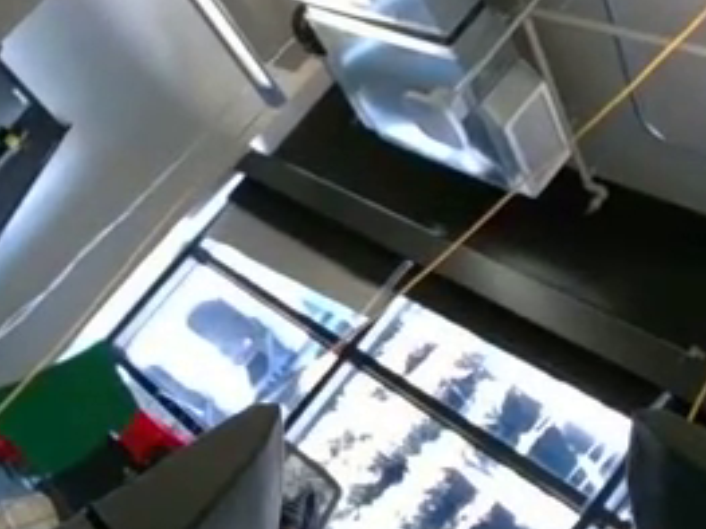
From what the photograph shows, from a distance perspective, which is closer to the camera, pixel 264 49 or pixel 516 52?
pixel 516 52

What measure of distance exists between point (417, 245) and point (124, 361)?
1.99 metres

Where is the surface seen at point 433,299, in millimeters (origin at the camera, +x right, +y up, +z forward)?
(436, -192, 4691)

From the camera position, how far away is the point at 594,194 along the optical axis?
14.656 feet

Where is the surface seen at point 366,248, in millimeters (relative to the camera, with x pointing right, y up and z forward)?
(80, 90, 5073)

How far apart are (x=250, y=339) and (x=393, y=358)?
0.95 meters

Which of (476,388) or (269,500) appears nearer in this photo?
(269,500)

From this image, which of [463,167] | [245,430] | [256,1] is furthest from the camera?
[256,1]

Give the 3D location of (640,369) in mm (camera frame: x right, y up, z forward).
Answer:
(1285, -470, 3842)

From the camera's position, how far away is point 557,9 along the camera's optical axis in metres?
3.74

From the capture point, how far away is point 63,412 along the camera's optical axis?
16.147 ft

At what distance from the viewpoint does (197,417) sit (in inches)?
194.61

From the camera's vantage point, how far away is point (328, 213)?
17.315ft

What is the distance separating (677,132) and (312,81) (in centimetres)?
245.0

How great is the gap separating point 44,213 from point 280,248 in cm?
137.2

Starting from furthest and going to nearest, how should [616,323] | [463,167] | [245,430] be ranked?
[463,167]
[616,323]
[245,430]

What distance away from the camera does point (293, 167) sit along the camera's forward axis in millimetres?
5460

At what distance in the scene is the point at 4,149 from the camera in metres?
3.10

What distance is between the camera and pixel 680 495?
9.0 centimetres

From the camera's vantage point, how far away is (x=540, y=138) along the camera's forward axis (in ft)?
13.65

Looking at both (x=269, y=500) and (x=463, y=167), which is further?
(x=463, y=167)

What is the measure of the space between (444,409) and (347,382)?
592 millimetres

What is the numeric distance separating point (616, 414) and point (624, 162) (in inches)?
48.88
